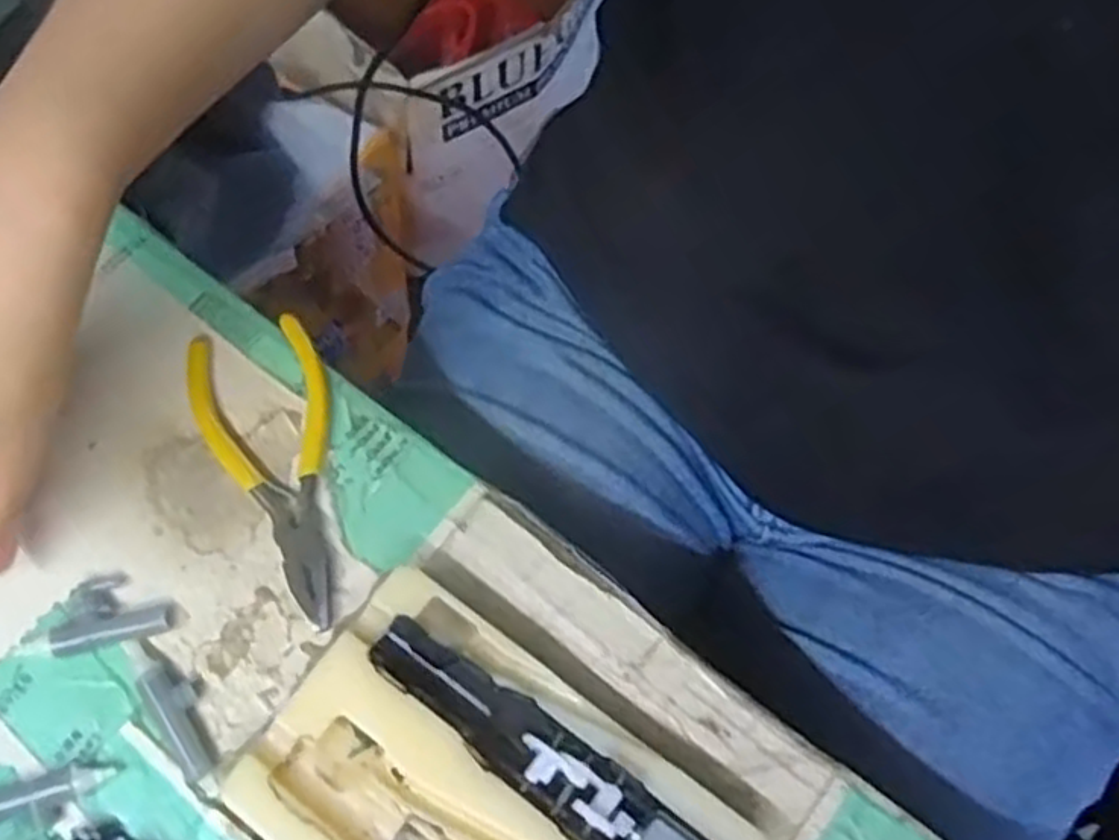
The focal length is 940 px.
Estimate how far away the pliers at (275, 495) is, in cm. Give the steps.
Edges: (198, 336), (325, 629)
Actual span across the view: about 11.1 cm
Span in pixels = sqrt((325 - 198)^2 + (629 - 336)^2) = 319 px
Depth = focal length * actual span / span in pixels = 940 * 11.1 / 319 = 32.7 cm
